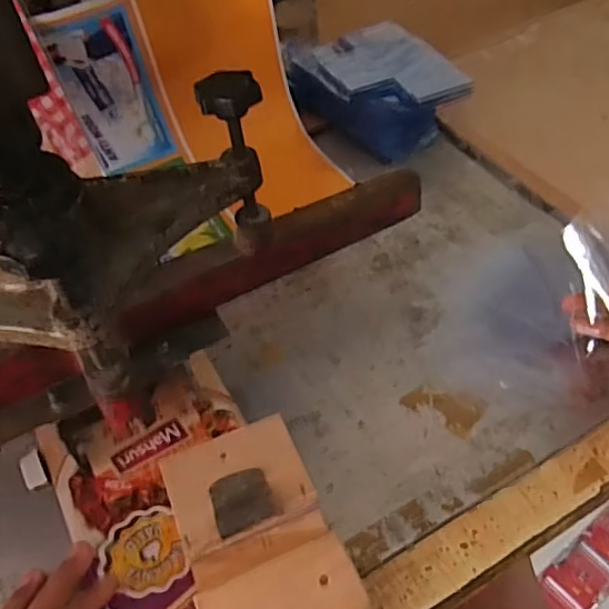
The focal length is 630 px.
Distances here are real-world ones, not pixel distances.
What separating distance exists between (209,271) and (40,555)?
197 millimetres

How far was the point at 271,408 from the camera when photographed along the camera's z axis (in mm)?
428

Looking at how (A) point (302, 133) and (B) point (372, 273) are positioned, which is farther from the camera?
(A) point (302, 133)

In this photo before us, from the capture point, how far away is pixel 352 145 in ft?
2.067

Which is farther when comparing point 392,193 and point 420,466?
point 392,193

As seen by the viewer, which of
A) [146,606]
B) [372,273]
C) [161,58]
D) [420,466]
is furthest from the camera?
[161,58]

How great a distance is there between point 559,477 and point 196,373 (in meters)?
0.251

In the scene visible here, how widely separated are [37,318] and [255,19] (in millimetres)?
385

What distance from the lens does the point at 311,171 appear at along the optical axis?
2.194 ft

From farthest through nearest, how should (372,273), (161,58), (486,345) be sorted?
(161,58) > (372,273) > (486,345)

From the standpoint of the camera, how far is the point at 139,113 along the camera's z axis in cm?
60.6

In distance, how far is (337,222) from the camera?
0.437 metres

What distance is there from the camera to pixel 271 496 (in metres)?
0.344

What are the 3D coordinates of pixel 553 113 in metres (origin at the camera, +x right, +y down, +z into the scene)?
(0.251, -0.191, 0.638)

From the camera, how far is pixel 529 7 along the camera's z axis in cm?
81.5

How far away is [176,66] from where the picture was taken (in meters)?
0.588

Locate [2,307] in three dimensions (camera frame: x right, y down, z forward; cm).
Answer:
(-15.0, 0.2, 32.5)

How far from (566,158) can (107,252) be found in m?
0.436

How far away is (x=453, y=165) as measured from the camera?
23.51 inches

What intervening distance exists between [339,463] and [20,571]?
196 millimetres

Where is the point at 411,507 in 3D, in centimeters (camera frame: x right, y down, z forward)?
(6.4, 12.1, 36.9)

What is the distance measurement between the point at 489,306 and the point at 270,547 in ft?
0.785

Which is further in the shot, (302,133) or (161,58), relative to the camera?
(302,133)
